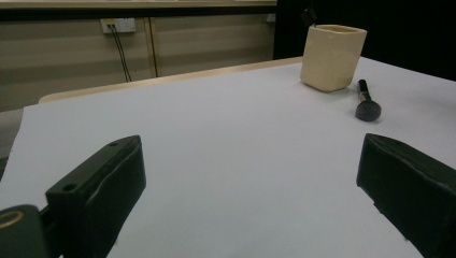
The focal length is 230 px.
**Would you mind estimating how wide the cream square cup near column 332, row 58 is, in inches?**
Roughly 3.7 inches.

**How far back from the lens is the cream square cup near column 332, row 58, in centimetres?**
Looks like 40.2 centimetres.

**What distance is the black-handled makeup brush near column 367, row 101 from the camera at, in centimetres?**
Around 35.1 centimetres.

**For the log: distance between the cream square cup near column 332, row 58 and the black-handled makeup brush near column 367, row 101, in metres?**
About 0.099 metres, straight-line.

